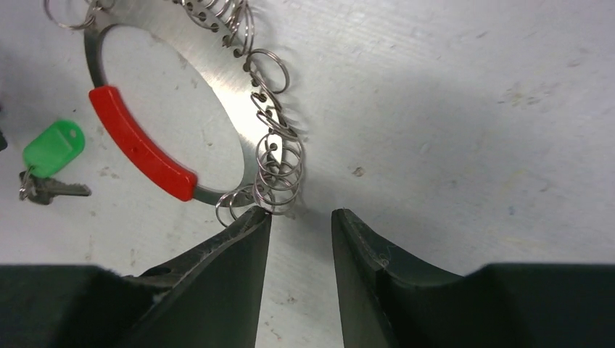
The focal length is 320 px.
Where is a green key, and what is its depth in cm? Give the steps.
Pixel: (56, 146)
Opposite edges: (41, 134), (66, 164)
Apparent size = √((66 - 41)² + (164 - 134)²) = 39 px
Real size ≈ 2.4 cm
Distance = focal length × real size / apparent size = 320 × 2.4 / 39 = 19.7 cm
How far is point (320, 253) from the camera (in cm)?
17.1
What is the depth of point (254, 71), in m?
0.154
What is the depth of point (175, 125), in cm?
17.2
